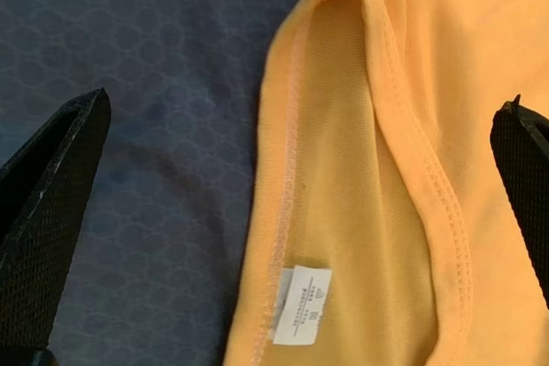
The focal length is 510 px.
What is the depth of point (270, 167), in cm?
13.9
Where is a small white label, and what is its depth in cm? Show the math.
Position in the image: (301, 304)
Endpoints: (294, 344), (308, 267)
Size in pixels = sqrt((308 - 294)^2 + (344 - 267)^2) = 78 px
True size ≈ 2.3 cm
Distance from the camera = focal length * true size / size in pixels = 510 * 2.3 / 78 = 15.0 cm
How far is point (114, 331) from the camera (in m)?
0.153
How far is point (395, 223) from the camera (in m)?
0.154
